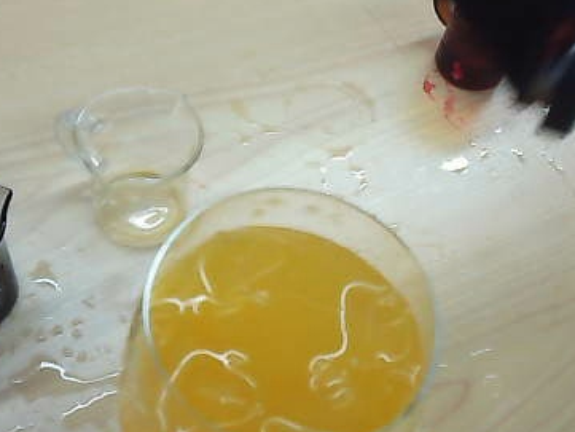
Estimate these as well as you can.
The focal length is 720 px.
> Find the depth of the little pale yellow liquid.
The little pale yellow liquid sits about 40.0 centimeters away.
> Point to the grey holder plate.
I'd need a view that shows the grey holder plate, and this one doesn't.
